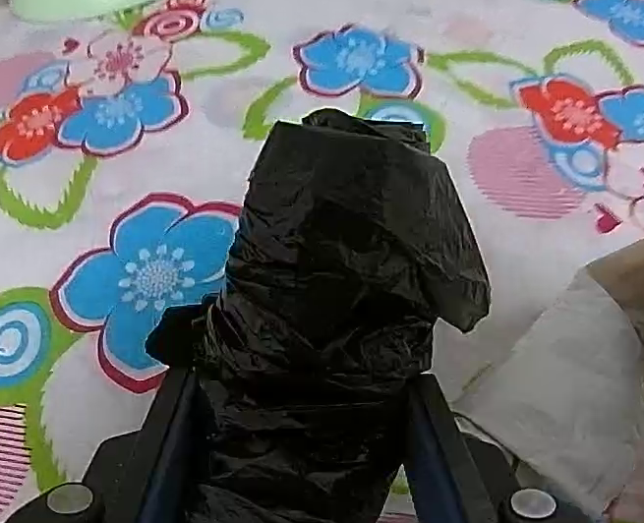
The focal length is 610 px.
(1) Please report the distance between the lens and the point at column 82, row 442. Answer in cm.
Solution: In this image, the depth of the point at column 82, row 442 is roughly 19.0 centimeters.
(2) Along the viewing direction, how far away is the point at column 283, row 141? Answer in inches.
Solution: In camera coordinates, the point at column 283, row 141 has a depth of 3.7 inches.
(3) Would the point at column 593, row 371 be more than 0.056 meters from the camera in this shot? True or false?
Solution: true
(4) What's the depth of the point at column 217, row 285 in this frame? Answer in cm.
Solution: The z-distance from the camera to the point at column 217, row 285 is 23.2 centimeters.
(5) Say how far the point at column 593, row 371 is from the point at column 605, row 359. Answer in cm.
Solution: The point at column 593, row 371 and the point at column 605, row 359 sit about 0.4 centimeters from each other.
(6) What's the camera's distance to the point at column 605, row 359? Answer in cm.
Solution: Measured from the camera, the point at column 605, row 359 is 11.9 centimeters away.
